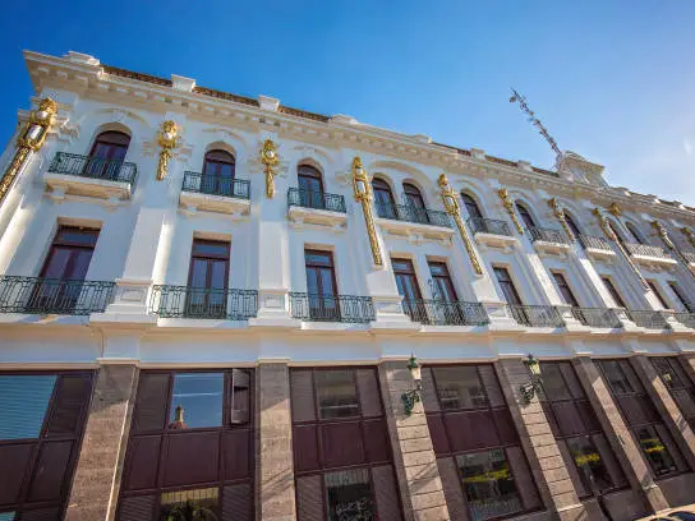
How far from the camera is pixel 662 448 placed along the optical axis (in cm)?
1051

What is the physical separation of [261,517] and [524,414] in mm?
7050

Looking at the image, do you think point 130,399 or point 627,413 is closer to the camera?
point 130,399

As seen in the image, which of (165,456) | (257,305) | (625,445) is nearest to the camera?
(165,456)

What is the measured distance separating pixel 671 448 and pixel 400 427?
9992mm

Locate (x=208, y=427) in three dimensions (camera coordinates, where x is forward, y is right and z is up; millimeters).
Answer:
(6717, -2847, -3427)

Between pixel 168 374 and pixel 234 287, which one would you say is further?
pixel 234 287

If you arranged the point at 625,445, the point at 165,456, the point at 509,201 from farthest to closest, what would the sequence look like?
the point at 509,201 → the point at 625,445 → the point at 165,456

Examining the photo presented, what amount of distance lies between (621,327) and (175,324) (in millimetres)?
14861

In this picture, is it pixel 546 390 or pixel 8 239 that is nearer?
pixel 8 239

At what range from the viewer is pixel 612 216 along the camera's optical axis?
59.5 feet

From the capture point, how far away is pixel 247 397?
7.17m

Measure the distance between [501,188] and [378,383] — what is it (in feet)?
36.4

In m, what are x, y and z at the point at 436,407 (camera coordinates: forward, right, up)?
(8.55, 2.33, -3.86)

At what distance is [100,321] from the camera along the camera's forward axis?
6.53 metres

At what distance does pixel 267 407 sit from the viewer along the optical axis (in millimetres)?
6939

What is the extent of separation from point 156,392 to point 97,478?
157cm

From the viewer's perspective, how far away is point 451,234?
1215 cm

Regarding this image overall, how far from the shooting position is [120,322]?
6.64 meters

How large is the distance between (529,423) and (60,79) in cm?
1669

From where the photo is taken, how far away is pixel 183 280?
26.9 ft

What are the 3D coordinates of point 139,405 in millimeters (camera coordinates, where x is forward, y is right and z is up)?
(6558, -4163, -2910)

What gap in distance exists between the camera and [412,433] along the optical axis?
7613 millimetres
